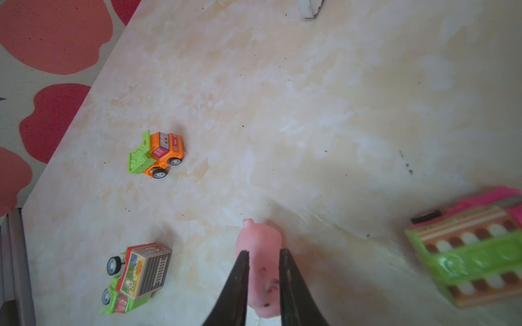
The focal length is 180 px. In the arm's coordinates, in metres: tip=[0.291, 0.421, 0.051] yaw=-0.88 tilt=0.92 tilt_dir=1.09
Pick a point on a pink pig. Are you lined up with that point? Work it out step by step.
Pink pig: at (260, 239)
Going straight down, the gripper lands at: (267, 256)
Error right in the picture ≈ -0.005 m
Error up in the picture ≈ 0.008 m
Picture right, in the arm's axes = (cos(yaw), sin(yaw)) = (cos(-0.88), sin(-0.88)) = (0.637, -0.771)
Picture up, in the arm's axes = (-sin(yaw), cos(yaw)) = (0.771, 0.637)
Move = error right * picture right + error up * picture up = -0.005 * (0.637, -0.771) + 0.008 * (0.771, 0.637) = (0.003, 0.009) m
Target = tip + move = (0.291, 0.421) + (0.003, 0.009) = (0.294, 0.430) m
Length of the move = sqrt(0.003^2 + 0.009^2) = 0.009 m
Lined up (within 0.02 m)? 0.009 < 0.02, so yes
